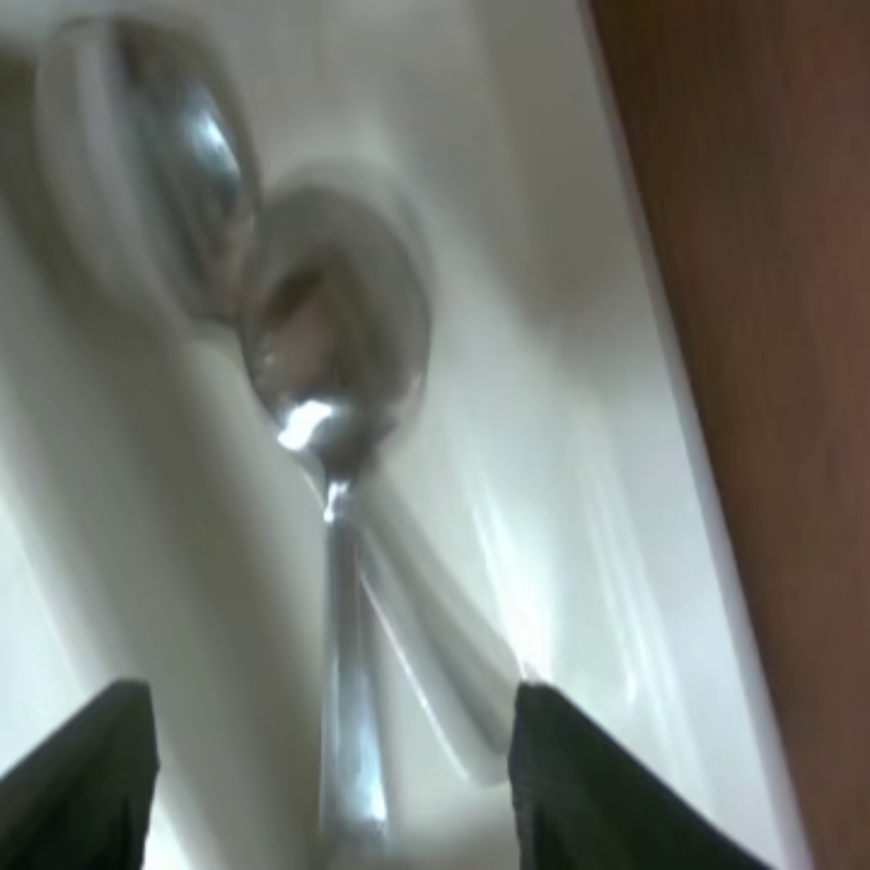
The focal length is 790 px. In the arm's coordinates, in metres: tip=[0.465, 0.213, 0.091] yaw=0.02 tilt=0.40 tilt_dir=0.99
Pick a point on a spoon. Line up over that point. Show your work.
Spoon: pixel (366, 354)
Spot straight below the gripper: (234, 540)
Offset right in the picture ≈ 0.027 m
Offset up in the picture ≈ 0.044 m
Picture right, in the arm's axes = (cos(yaw), sin(yaw)) = (cos(0.02), sin(0.02)) = (1.000, 0.020)
Picture up, in the arm's axes = (-sin(yaw), cos(yaw)) = (-0.020, 1.000)
Move = offset right × picture right + offset up × picture up = 0.027 × (1.000, 0.020) + 0.044 × (-0.020, 1.000) = (0.026, 0.045) m
New position = tip + move = (0.465, 0.213) + (0.026, 0.045) = (0.491, 0.258) m
Distance to move = √(0.026² + 0.045²) = 0.052 m
Lined up before moving (within 0.02 m)? 0.052 ≥ 0.02, so no
